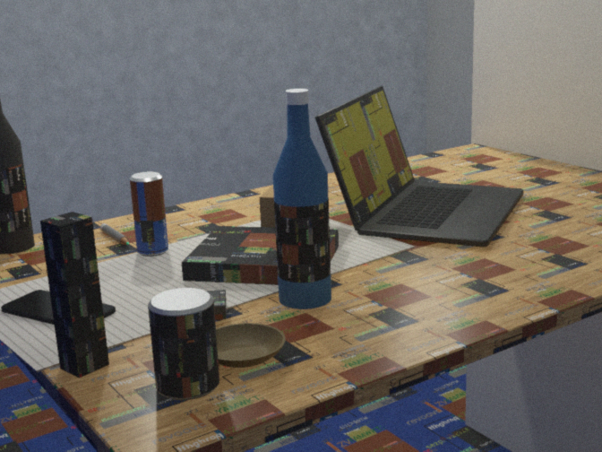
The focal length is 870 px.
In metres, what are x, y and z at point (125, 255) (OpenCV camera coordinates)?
(-0.296, 0.049, 1.468)

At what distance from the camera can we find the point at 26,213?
1.503 meters

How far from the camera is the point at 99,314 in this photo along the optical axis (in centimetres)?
104.9

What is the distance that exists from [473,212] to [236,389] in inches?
28.64

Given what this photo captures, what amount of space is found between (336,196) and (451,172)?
0.308 m

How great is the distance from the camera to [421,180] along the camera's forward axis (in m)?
1.859

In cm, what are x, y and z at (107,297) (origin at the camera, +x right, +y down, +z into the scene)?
(-28.6, 10.5, 128.2)

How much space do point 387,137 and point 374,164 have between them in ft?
0.377

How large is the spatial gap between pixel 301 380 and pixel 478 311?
0.995 ft

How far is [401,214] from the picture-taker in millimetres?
1575

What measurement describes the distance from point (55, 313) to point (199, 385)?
0.204 meters

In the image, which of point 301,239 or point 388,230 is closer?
point 301,239

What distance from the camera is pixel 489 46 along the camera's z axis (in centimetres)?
207.8

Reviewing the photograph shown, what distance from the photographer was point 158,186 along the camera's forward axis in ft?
4.657

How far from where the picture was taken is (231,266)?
1.309 metres

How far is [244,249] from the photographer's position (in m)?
1.367

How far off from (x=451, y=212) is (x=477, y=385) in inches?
36.68

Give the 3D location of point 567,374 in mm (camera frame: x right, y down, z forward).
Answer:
(641, 356, 2079)

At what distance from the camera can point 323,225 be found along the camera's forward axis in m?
1.194
